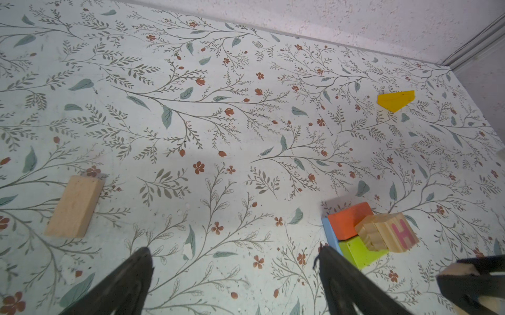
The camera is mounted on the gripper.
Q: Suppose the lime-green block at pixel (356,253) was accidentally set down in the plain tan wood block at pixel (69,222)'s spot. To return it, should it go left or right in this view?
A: right
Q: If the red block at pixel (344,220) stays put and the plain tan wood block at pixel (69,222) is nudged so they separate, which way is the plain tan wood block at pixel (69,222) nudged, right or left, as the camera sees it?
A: left
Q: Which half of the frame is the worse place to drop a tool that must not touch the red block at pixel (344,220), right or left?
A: right
